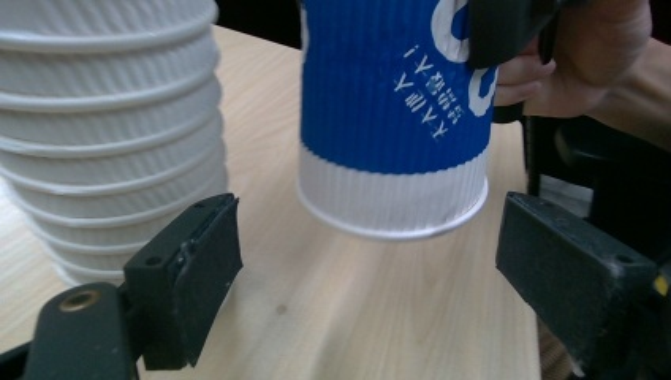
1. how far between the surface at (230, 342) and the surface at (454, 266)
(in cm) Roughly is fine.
around 16 centimeters
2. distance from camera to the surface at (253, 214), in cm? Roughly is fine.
around 26 centimeters
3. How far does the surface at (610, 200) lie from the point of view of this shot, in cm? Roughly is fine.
around 35 centimeters
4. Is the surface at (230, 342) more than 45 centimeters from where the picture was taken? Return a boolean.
false
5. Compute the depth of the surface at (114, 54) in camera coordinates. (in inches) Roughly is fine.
around 3 inches
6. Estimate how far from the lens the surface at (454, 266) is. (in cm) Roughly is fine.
around 25 centimeters
